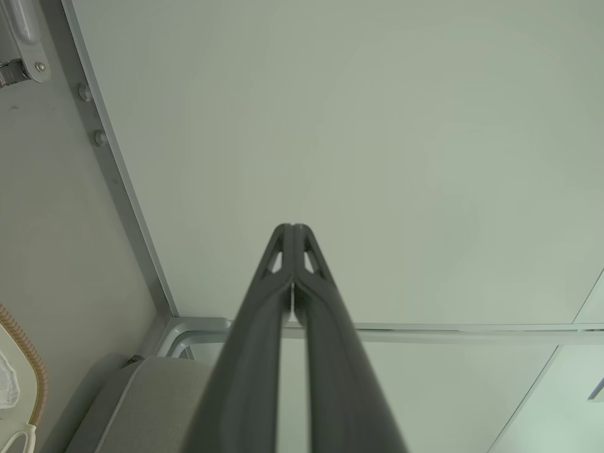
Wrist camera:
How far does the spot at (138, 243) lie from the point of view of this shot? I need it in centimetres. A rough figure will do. Its depth is about 85 cm.
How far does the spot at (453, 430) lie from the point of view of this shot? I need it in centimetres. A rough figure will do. Its depth is about 120 cm.
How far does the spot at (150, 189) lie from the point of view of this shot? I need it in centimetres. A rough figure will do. Its depth is about 69 cm.
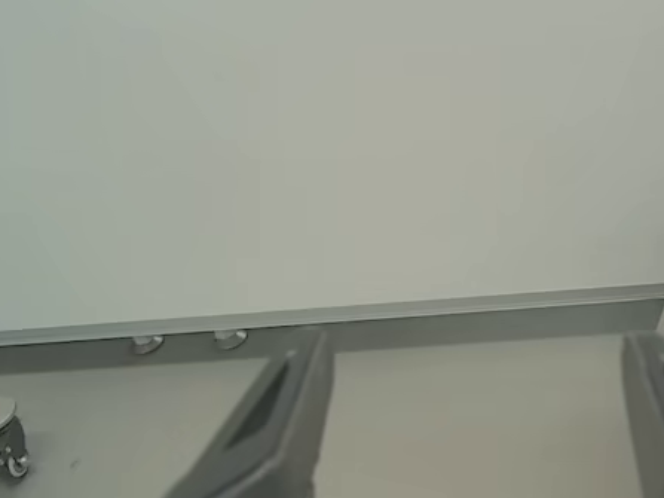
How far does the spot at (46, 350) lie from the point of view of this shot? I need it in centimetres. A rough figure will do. Its depth is about 96 cm.
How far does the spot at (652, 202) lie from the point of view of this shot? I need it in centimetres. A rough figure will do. Its depth is about 67 cm.
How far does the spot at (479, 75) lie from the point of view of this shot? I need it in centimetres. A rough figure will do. Its depth is about 62 cm.
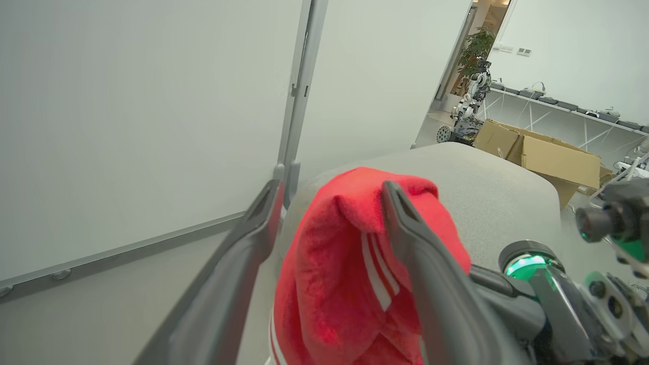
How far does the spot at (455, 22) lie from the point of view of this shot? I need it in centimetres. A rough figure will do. Its depth is about 120 cm.
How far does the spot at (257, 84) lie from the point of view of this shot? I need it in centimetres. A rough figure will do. Its depth is about 65 cm.
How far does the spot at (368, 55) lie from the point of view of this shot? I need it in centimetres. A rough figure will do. Its depth is about 89 cm.
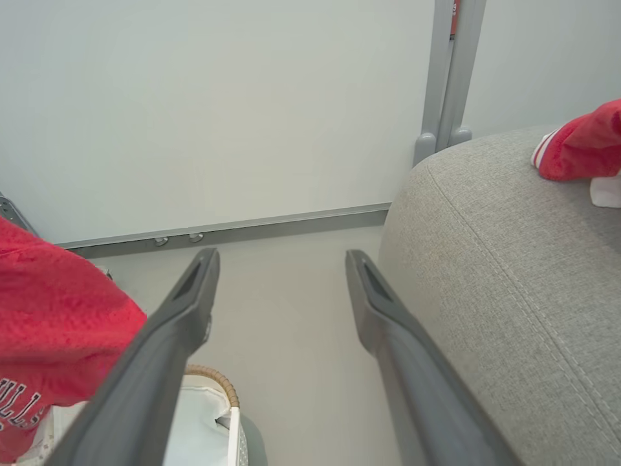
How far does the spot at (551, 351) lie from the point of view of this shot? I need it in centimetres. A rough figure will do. Its depth is about 21 cm.
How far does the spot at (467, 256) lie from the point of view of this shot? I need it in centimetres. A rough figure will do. Its depth is about 29 cm.
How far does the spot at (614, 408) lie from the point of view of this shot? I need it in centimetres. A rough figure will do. Its depth is about 18 cm.
